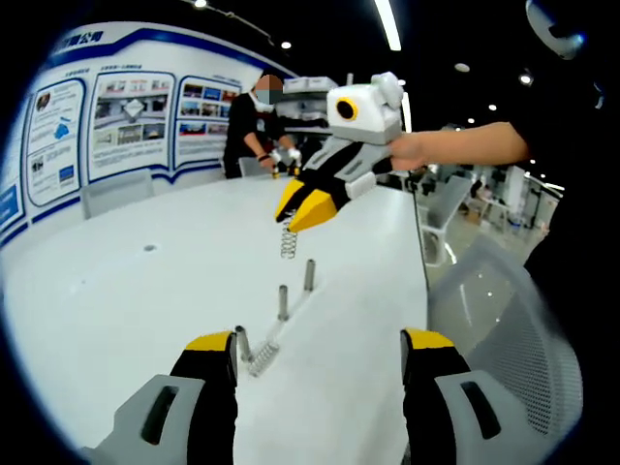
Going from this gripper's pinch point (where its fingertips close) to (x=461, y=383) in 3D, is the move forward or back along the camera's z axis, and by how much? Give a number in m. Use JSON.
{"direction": "back", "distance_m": 0.069}

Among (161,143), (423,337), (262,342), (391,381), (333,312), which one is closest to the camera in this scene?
(423,337)

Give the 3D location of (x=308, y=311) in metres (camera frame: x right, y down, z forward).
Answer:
(-0.010, 0.114, 0.302)

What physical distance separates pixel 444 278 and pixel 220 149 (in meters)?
2.686

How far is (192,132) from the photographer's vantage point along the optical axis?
179.4 cm

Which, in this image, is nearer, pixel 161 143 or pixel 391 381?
pixel 391 381

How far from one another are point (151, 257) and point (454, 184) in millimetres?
1595

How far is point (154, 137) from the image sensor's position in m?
1.402

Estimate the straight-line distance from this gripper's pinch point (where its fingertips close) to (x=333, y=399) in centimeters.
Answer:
13.2

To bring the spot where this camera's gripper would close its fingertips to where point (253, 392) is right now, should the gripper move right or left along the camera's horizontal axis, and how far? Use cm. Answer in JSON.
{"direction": "left", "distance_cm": 7.0}

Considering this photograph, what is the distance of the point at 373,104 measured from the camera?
164mm

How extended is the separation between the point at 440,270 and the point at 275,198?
994 mm

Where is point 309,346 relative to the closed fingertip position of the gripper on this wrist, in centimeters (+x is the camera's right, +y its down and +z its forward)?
(-1.1, 8.4, 12.5)

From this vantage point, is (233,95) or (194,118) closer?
(194,118)

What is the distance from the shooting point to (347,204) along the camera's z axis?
0.911 meters

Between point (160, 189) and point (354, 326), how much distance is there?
2.301 meters

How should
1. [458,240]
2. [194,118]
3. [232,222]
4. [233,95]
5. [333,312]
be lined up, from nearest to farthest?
1. [333,312]
2. [232,222]
3. [194,118]
4. [233,95]
5. [458,240]

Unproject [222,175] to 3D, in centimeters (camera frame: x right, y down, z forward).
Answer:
(-121.7, -80.7, 241.9)

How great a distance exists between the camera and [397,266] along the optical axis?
17.63 inches

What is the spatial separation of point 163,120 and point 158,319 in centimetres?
220.3

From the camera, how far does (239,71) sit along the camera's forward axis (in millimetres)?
1939

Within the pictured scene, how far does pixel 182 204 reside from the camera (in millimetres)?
704

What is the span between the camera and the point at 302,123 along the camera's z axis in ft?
7.402

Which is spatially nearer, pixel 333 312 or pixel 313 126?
pixel 333 312

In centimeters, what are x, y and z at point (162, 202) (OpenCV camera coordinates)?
(-67.4, -15.1, 71.4)

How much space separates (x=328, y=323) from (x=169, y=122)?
2355 millimetres

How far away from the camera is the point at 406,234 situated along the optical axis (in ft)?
2.121
